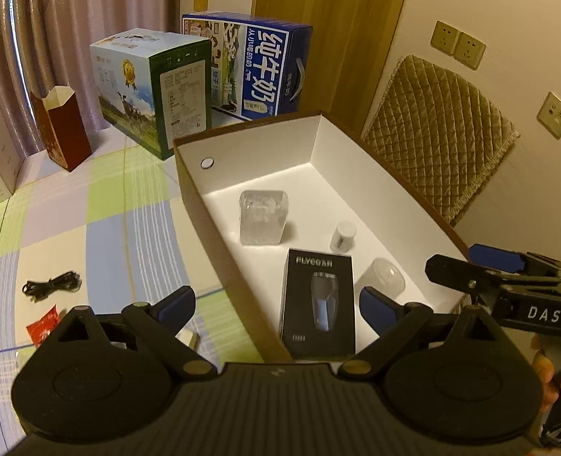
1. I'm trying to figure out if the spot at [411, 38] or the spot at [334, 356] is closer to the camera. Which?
The spot at [334, 356]
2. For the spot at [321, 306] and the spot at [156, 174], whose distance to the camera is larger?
The spot at [156, 174]
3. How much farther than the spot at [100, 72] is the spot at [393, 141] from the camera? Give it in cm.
Roughly 37.7 centimetres
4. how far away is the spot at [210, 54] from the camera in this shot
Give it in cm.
Roughly 38.1 centimetres
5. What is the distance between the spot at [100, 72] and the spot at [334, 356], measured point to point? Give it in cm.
Roughly 63.2 centimetres
